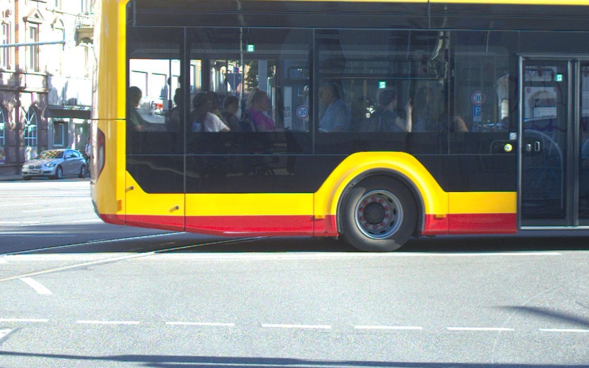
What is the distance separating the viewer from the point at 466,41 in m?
17.3

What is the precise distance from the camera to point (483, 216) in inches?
687

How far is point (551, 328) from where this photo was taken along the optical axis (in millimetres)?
11242

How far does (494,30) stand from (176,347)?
8.72 metres

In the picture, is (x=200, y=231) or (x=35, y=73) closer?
(x=200, y=231)

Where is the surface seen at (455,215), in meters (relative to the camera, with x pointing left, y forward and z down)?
(-1.94, 17.41, 0.38)

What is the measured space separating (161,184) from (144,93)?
5.99 feet

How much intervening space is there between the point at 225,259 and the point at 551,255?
3980 millimetres

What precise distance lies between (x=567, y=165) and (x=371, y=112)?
3350 millimetres

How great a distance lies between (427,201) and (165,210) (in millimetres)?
3153

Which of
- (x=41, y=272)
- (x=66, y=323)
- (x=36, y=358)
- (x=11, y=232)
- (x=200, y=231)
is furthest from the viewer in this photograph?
(x=11, y=232)

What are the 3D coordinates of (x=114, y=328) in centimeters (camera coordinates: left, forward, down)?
(133, 1065, 106)

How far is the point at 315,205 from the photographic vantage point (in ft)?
56.2

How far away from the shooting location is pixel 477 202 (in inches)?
687

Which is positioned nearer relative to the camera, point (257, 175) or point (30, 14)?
point (257, 175)

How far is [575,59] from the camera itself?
1754 cm

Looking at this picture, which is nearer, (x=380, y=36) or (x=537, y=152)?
(x=380, y=36)

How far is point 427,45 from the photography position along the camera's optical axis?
17.3m

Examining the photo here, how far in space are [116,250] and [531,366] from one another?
8.77 m

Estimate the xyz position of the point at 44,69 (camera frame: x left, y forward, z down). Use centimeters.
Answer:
(1290, 7400, -587)

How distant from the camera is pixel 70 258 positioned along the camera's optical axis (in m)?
16.0

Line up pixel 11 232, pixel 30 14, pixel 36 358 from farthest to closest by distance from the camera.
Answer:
pixel 30 14
pixel 11 232
pixel 36 358

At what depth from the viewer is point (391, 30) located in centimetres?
1706
